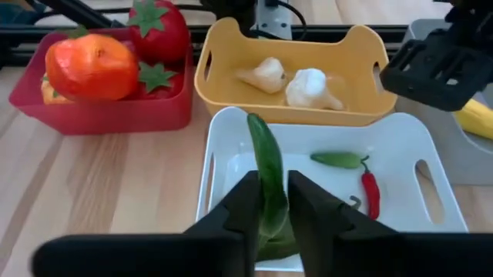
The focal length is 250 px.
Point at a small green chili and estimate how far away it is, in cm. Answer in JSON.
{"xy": [338, 158], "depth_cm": 28.6}
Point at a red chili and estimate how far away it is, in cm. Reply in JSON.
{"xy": [371, 188], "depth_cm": 26.6}
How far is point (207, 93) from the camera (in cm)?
28.1
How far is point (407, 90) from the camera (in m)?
0.172
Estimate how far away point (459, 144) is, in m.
0.227
